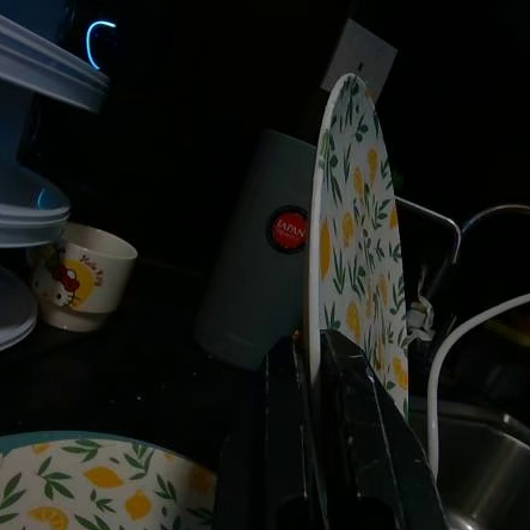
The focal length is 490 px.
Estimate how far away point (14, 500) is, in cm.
21.8
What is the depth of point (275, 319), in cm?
50.1
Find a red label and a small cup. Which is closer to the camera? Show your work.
Red label: at (289, 223), depth ≈ 46.7 cm
Small cup: at (82, 271), depth ≈ 41.5 cm
Depths: 41.5 < 46.7
Answer: small cup
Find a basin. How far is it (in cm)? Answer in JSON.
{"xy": [512, 492], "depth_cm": 75.7}
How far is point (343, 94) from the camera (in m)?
0.15
